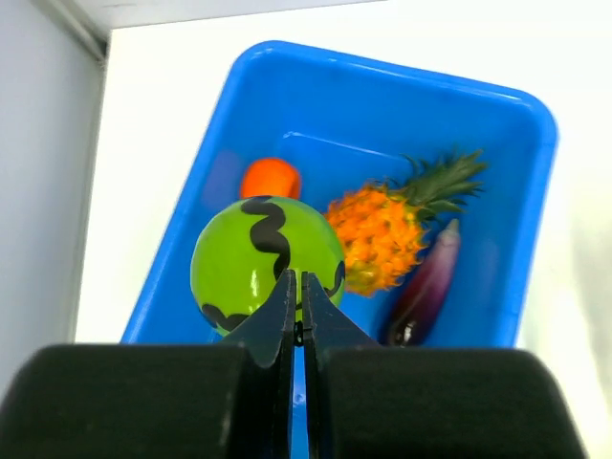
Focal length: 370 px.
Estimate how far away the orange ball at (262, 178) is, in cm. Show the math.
Actual size: about 6.2 cm
Opposite edges: (243, 178), (300, 178)
Size in pixels = 300 - 243 = 57 px
Depth = focal length * actual size / size in pixels = 370 * 6.2 / 57 = 40.2 cm
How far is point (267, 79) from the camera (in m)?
0.389
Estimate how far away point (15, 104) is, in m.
0.433
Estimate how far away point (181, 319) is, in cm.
37.3
